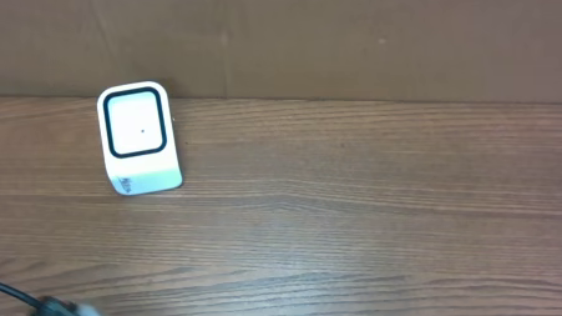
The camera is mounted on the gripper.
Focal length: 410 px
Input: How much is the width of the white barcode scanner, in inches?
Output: 3.5
